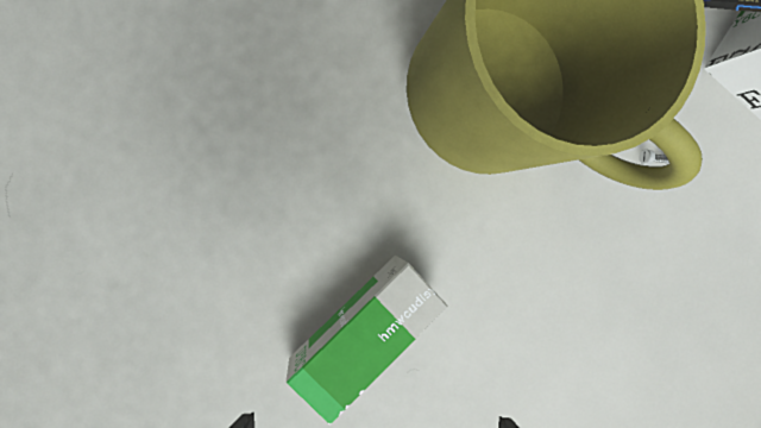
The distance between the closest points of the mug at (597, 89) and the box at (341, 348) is 5 cm.
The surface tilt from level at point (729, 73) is 90 degrees.
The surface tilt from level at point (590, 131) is 90 degrees.
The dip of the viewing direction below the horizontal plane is 81 degrees.
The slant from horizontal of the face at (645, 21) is 90 degrees.
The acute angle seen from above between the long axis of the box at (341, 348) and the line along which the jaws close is 44 degrees.
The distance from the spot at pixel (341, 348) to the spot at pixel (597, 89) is 15 cm.
